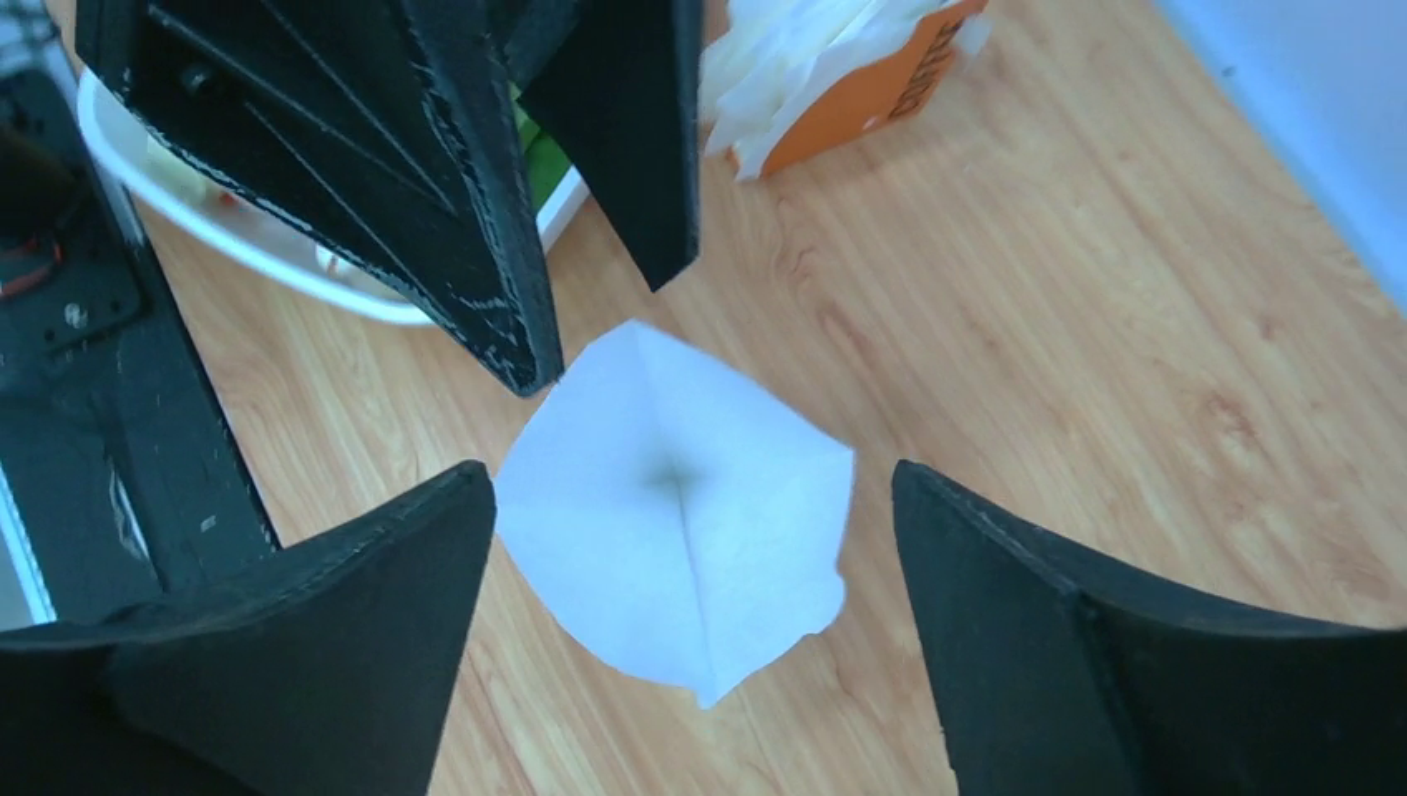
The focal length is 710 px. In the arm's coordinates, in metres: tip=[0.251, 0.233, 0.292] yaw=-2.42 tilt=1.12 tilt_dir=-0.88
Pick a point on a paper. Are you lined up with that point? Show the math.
Paper: pixel (671, 485)
Spot straight below the gripper: (663, 516)
Error right in the picture ≈ 0.003 m
Error up in the picture ≈ 0.013 m
Picture right, in the arm's axes = (cos(yaw), sin(yaw)) = (cos(-2.42), sin(-2.42)) = (-0.751, -0.661)
Picture up, in the arm's axes = (-sin(yaw), cos(yaw)) = (0.661, -0.751)
Move = error right × picture right + error up × picture up = 0.003 × (-0.751, -0.661) + 0.013 × (0.661, -0.751) = (0.006, -0.012) m
Target = tip + move = (0.251, 0.233) + (0.006, -0.012) = (0.257, 0.221) m
Distance to move = √(0.006² + (-0.012)²) = 0.013 m
Lined up (within 0.02 m)? 0.013 < 0.02, so yes
